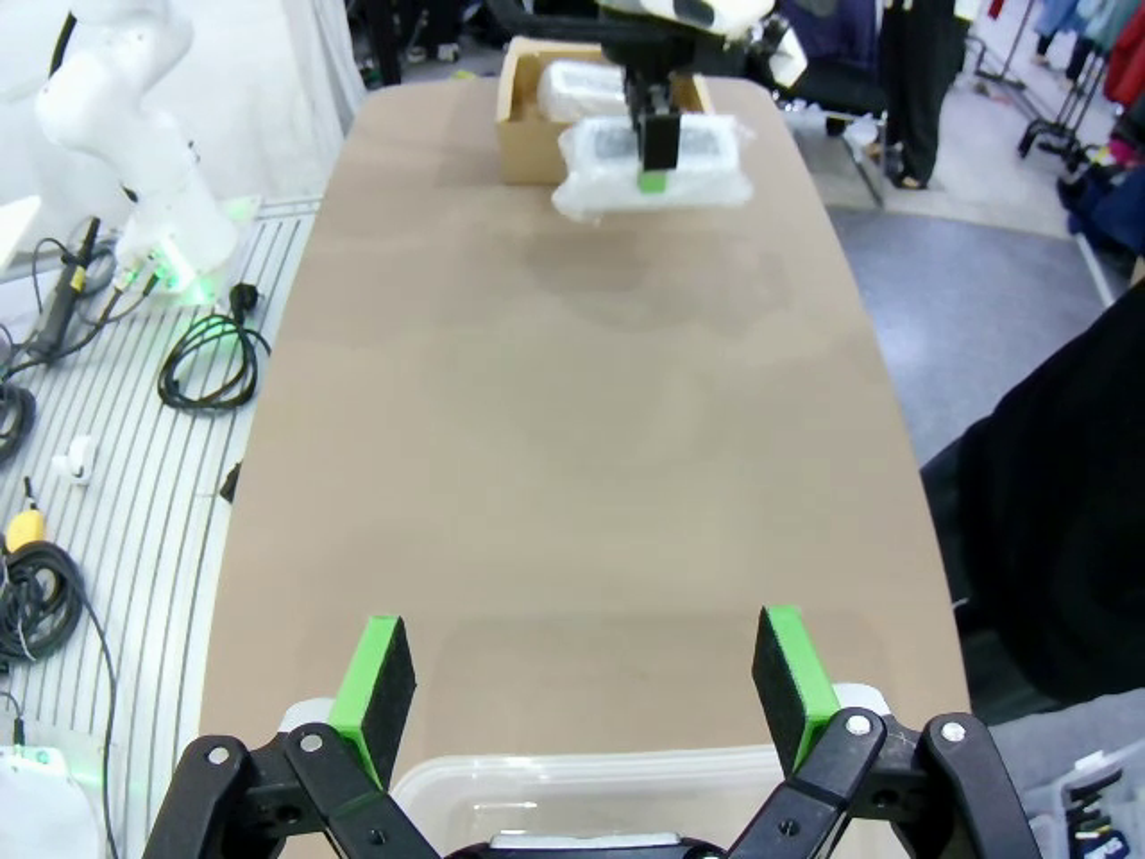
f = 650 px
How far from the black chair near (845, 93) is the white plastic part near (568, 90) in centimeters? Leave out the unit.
161.7
